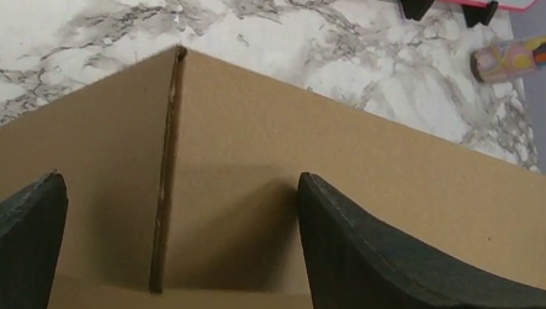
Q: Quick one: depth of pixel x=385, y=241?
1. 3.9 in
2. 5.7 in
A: 1. 3.9 in
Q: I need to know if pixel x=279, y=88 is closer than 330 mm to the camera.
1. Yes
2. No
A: 1. Yes
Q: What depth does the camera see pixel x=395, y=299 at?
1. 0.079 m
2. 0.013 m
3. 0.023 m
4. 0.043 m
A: 1. 0.079 m
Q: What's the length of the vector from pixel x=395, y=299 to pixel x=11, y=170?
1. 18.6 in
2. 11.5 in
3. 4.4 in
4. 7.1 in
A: 4. 7.1 in
